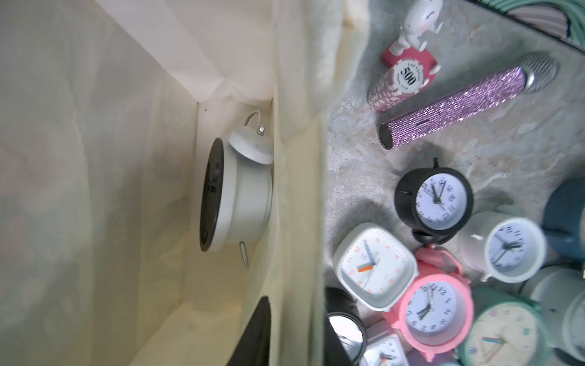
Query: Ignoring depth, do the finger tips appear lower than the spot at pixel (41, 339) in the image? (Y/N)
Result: N.
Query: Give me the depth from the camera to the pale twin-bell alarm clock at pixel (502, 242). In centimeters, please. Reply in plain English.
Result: It's 28.6cm away.
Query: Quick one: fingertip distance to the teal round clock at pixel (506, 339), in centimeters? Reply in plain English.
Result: The gap is 40.6cm.
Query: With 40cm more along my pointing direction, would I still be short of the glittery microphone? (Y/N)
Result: N.
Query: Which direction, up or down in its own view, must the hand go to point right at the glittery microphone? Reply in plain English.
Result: Up, in its own frame.
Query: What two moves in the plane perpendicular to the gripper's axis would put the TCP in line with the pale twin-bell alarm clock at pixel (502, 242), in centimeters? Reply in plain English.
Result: The alignment correction needed for the pale twin-bell alarm clock at pixel (502, 242) in the gripper frame is 30.1cm right and 10.5cm down.
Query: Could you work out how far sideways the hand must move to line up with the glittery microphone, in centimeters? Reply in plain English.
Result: Best guess: 30.8cm right.
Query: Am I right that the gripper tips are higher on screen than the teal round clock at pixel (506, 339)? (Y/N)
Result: Y.
